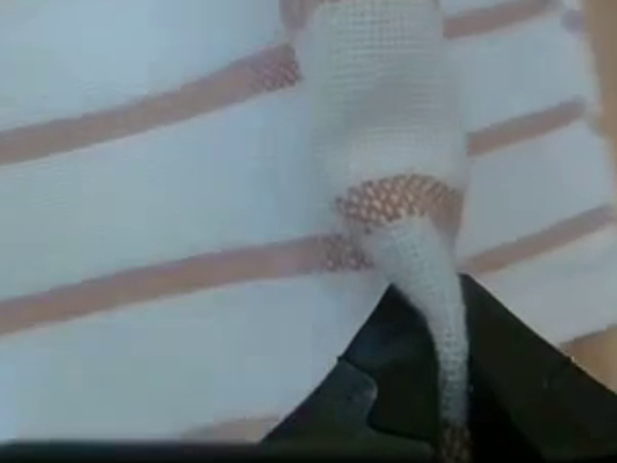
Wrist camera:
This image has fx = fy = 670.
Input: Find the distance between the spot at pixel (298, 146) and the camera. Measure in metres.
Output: Around 0.153 m.
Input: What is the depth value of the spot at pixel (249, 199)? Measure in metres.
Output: 0.155 m or so.
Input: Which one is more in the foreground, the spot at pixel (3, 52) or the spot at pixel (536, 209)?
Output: That would be the spot at pixel (3, 52).
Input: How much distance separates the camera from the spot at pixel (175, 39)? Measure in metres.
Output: Its depth is about 0.152 m.
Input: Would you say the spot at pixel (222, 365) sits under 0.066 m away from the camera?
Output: Nope.
